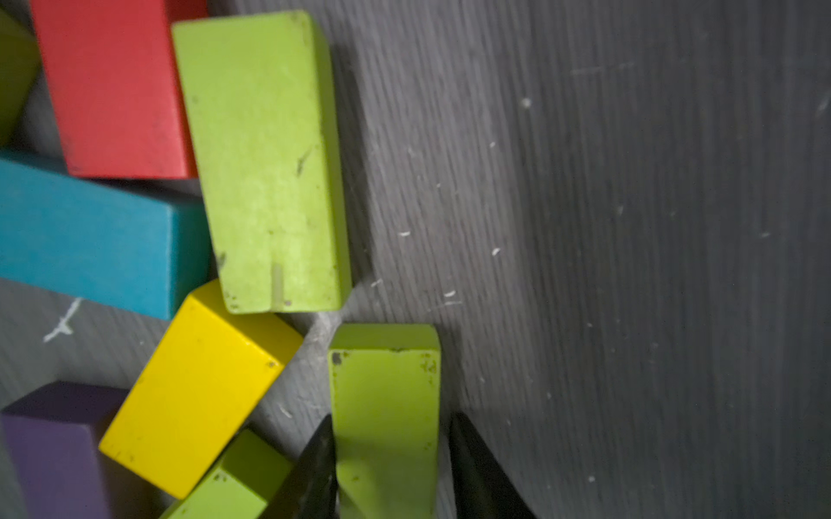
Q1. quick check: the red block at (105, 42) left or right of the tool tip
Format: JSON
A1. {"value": "left"}

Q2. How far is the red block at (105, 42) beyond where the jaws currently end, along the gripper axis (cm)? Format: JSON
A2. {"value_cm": 1}

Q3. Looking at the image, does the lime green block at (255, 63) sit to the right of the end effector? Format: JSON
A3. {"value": false}

